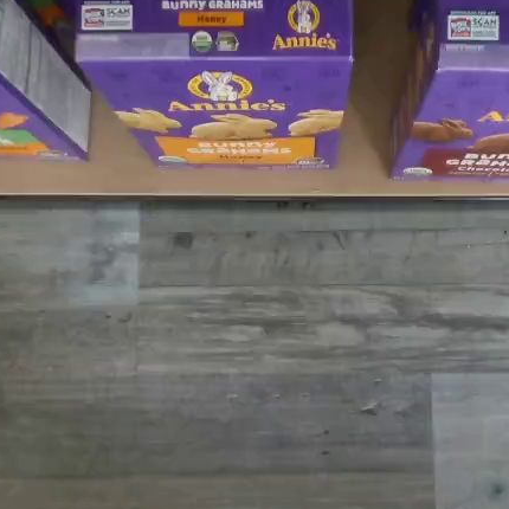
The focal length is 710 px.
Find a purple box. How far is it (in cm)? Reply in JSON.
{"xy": [216, 79], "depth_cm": 37.2}
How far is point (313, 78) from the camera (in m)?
0.374
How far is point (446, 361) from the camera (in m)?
0.603
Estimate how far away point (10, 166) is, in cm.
54.6
